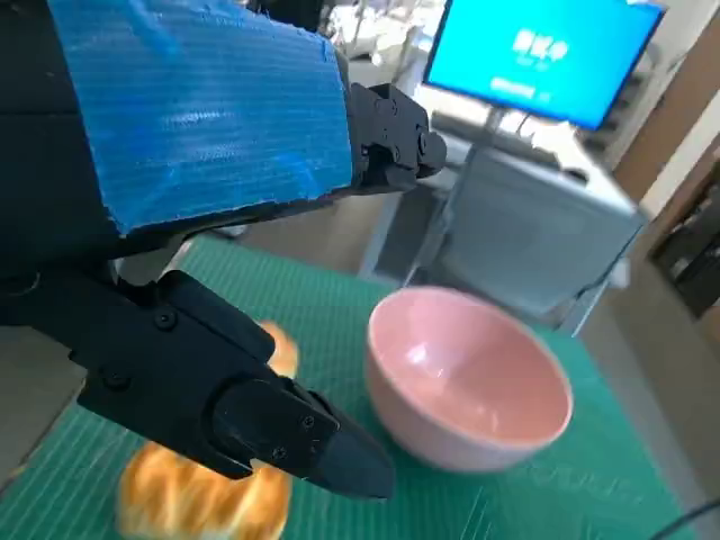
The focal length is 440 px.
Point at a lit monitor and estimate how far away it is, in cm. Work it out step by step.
Pixel: (546, 57)
Endpoints: (443, 18), (633, 70)
Span in pixels = sqrt((633 - 443)^2 + (70 - 18)^2) = 197 px
Actual span: about 46.9 cm
Distance from the camera = focal length * actual span / span in pixels = 440 * 46.9 / 197 = 104.8 cm
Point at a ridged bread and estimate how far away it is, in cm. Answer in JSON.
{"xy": [204, 500], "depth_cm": 27.0}
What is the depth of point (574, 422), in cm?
50.1
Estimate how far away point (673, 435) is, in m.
1.683
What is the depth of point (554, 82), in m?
1.070
